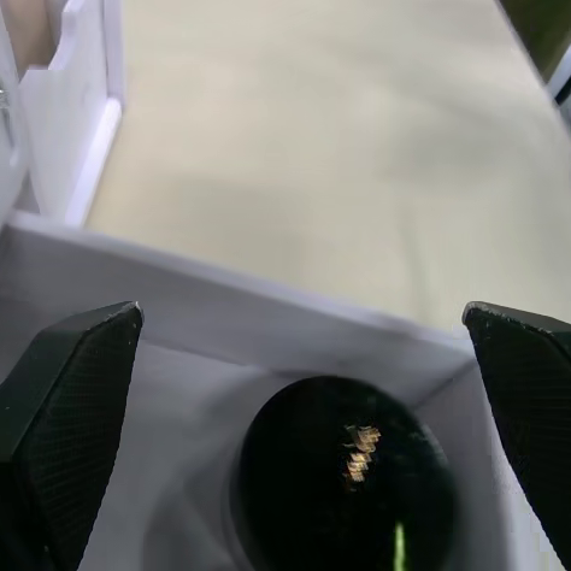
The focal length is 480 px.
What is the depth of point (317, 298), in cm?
12.2
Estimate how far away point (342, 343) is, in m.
0.13
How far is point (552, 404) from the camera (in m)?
0.07
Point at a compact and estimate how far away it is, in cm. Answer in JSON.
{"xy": [339, 487], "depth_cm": 9.5}
